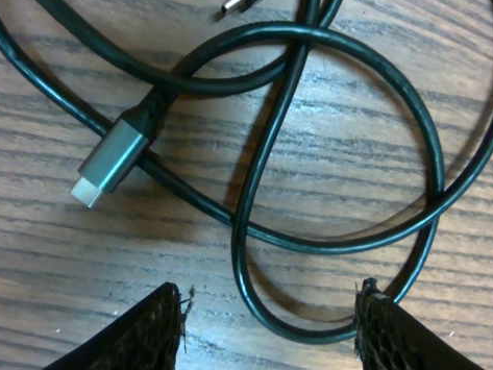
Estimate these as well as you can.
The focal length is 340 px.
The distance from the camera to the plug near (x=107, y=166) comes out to ten centimetres.
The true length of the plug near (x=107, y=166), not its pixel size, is three centimetres.
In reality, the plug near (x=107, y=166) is one centimetre wide.
